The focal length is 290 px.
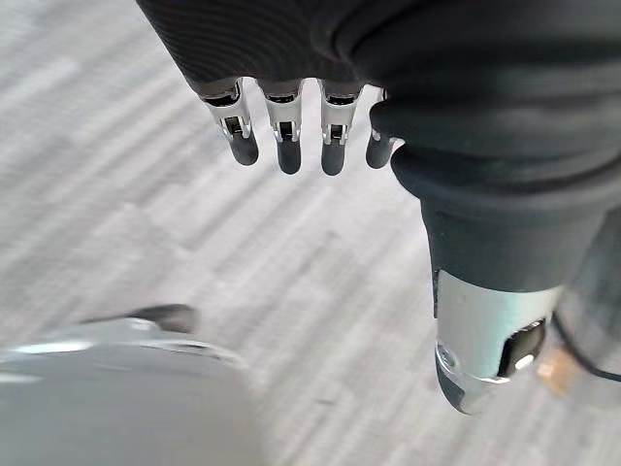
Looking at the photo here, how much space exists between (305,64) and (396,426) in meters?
0.672

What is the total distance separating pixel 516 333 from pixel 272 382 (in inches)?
19.72

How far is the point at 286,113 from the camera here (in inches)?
5.96

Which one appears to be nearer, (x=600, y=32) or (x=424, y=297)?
(x=600, y=32)

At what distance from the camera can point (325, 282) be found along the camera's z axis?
563 mm

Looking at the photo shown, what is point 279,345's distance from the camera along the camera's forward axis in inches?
20.43

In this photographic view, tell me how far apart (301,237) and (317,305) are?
133 millimetres

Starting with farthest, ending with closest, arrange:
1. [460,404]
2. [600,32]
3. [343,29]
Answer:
[460,404], [343,29], [600,32]

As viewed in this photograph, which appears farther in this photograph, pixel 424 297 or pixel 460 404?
pixel 424 297

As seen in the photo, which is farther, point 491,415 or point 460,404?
point 491,415

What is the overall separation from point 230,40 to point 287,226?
47.9 centimetres

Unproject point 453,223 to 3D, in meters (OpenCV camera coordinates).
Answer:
(0.030, -0.004, 0.065)

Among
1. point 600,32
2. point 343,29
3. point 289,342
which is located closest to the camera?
point 600,32

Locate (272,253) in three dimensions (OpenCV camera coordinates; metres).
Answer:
(-0.086, 0.021, 0.535)

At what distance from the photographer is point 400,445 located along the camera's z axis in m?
0.584

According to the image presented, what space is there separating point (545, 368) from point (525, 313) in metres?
0.915

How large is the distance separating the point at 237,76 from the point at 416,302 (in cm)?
61.0

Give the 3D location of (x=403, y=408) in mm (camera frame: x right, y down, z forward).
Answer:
(171, 336, 592)

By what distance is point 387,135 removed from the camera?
0.232 ft

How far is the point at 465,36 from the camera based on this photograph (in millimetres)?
46

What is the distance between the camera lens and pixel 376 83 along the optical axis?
65mm

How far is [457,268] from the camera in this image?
7.2 cm

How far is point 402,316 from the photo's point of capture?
0.611 m
